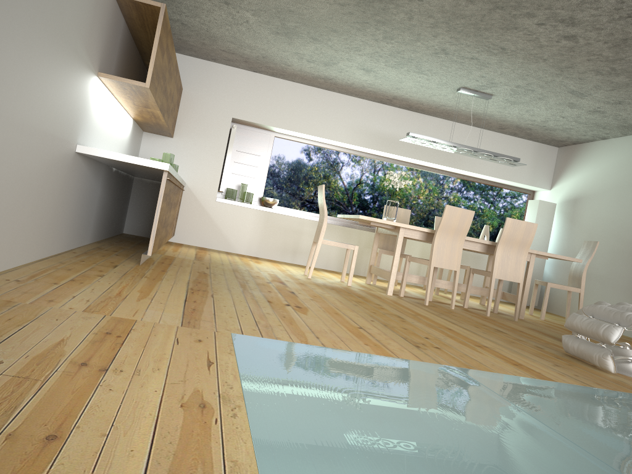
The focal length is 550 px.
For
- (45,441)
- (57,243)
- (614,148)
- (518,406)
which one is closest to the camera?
(45,441)

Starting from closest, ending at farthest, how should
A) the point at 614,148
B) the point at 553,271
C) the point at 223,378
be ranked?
the point at 223,378, the point at 614,148, the point at 553,271

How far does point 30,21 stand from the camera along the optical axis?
2.60 meters

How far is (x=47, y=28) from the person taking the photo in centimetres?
284

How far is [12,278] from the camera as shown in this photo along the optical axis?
2743 mm

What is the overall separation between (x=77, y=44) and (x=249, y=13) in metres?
2.21

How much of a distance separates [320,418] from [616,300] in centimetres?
621

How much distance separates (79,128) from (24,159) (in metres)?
1.05

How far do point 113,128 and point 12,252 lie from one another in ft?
7.82

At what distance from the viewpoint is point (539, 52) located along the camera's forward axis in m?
4.85

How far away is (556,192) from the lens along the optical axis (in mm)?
8159

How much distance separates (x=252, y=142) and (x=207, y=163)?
2.65 ft

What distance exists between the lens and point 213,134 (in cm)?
730

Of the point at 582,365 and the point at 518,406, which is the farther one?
the point at 582,365

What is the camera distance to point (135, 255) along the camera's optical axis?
4.84 metres

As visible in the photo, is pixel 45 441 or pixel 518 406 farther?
pixel 518 406

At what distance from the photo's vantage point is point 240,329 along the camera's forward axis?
8.47 feet

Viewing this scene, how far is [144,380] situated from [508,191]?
26.0ft

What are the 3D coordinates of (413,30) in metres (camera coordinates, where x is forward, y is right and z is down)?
(4.91, 0.88, -1.71)

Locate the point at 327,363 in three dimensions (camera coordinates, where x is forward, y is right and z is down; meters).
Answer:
(2.25, 0.05, 0.59)

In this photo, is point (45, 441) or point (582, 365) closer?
point (45, 441)

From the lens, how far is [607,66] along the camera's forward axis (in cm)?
487

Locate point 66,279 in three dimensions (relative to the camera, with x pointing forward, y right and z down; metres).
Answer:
(3.02, -1.38, 0.32)
